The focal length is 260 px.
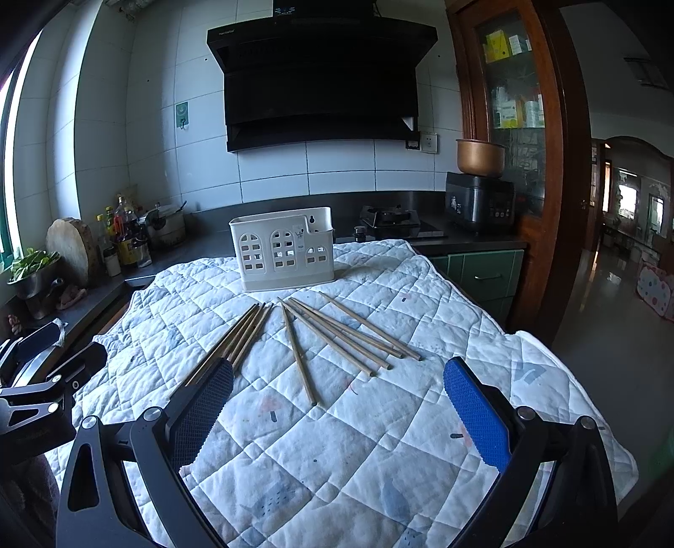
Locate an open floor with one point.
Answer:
(624,321)

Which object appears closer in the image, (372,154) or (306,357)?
(306,357)

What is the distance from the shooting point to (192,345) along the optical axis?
350 mm

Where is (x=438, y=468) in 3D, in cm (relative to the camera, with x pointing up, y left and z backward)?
(-15.9, -9.0, -17.4)

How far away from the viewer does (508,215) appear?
2.793ft

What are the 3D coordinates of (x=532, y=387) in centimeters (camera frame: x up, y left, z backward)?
(-11.3, -22.0, -21.3)

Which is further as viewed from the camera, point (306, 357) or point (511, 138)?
point (511, 138)

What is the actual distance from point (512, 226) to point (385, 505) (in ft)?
3.812

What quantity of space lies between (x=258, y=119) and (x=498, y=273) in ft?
3.952

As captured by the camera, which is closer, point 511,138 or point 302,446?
point 302,446

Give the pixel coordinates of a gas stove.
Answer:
[392,219]

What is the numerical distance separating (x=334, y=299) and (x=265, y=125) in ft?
3.142

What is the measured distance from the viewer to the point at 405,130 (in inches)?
41.28

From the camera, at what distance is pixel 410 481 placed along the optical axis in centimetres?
16.6

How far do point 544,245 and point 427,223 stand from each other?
20.72 inches

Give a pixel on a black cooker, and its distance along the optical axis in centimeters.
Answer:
(480, 202), 84.4 centimeters

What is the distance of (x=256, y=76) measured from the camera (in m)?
0.826

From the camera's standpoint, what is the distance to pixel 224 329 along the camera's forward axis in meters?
0.392

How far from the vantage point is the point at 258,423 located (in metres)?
0.233

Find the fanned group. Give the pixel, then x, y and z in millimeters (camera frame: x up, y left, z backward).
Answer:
[341, 333], at (-66, -9, -365)

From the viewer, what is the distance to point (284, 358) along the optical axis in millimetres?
325
